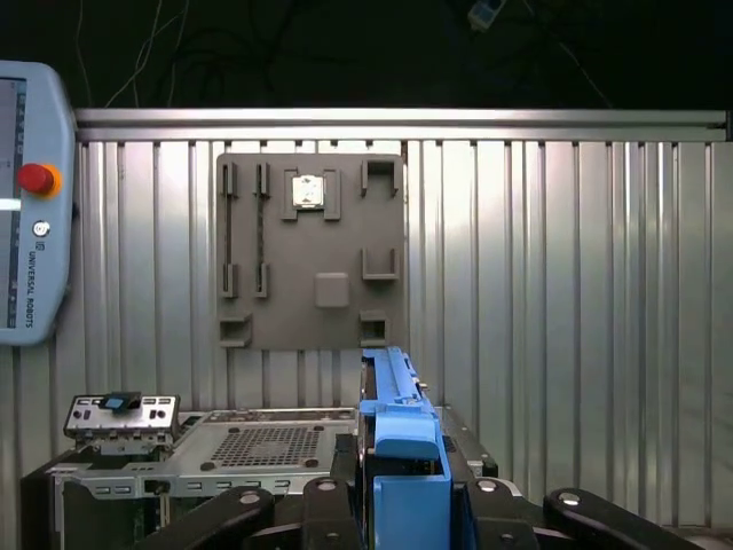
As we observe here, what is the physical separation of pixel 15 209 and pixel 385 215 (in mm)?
388

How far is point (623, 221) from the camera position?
1.709 ft

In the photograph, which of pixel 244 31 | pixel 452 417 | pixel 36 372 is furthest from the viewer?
pixel 244 31

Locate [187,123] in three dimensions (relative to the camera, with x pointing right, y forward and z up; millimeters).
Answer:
(-202, 506, 178)

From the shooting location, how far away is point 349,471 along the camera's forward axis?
0.401ft

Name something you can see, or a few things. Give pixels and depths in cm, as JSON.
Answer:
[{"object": "grey teach pendant", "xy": [29, 229], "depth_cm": 46.4}]

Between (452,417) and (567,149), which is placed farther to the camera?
(567,149)

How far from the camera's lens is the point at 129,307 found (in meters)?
0.50

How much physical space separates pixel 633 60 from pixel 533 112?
1.14 metres

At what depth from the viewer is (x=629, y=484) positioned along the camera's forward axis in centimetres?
52.5

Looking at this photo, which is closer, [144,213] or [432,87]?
[144,213]

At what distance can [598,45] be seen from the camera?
134.3 cm

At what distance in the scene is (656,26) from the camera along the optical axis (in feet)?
4.42

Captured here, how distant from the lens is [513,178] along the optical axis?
51.6 cm

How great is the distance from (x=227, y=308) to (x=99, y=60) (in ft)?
4.05

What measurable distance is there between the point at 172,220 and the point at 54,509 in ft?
0.96

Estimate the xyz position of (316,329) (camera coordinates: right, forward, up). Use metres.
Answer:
(-0.056, 0.504, -0.054)

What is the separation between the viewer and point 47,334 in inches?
18.63
